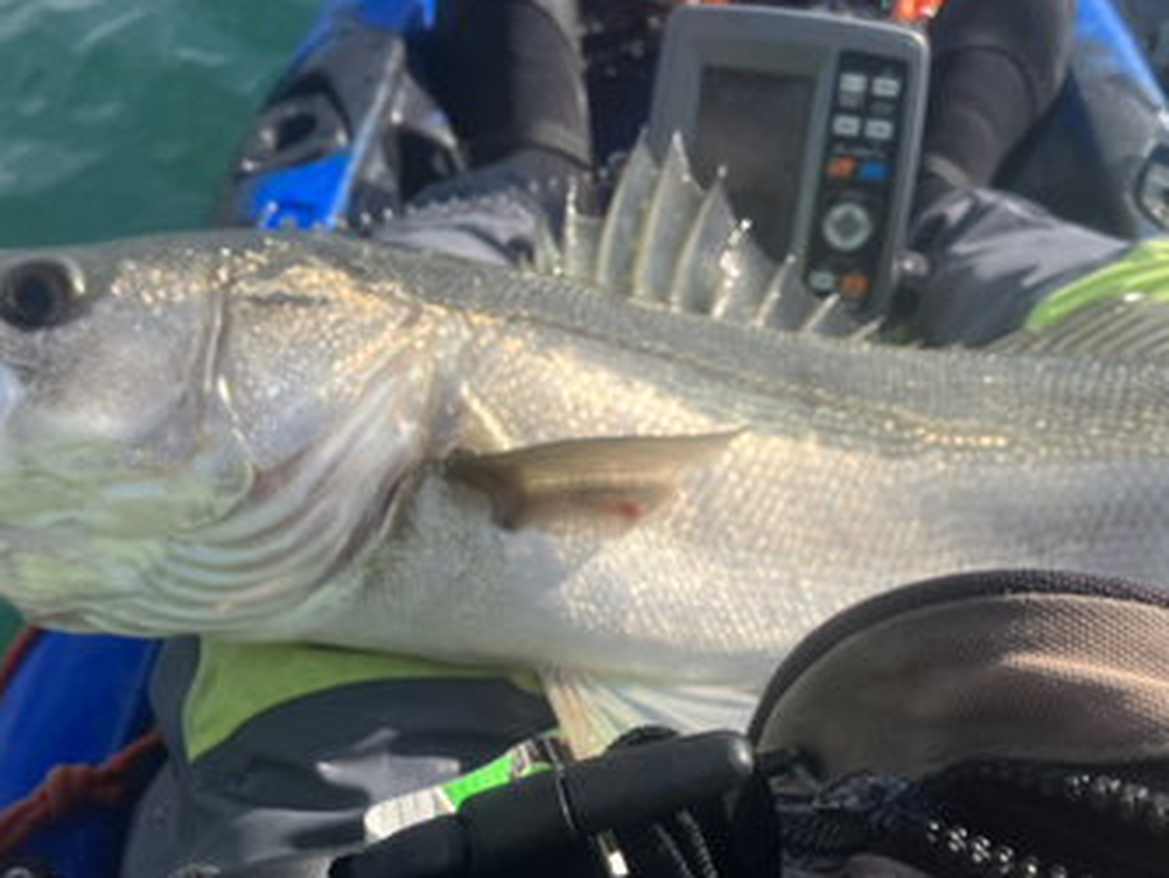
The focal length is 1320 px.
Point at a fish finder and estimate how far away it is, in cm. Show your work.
Position in the image: (803, 134)
Edge pixels: (705, 8), (894, 281)
Apparent span = √((894 - 705)² + (281 - 8)²) = 332 px
True span ≈ 12.9 cm
Distance = focal length · true span / apparent span = 1320 · 12.9 / 332 = 51.3 cm
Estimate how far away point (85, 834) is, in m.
0.396
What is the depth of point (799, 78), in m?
0.509
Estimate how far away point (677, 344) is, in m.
0.391
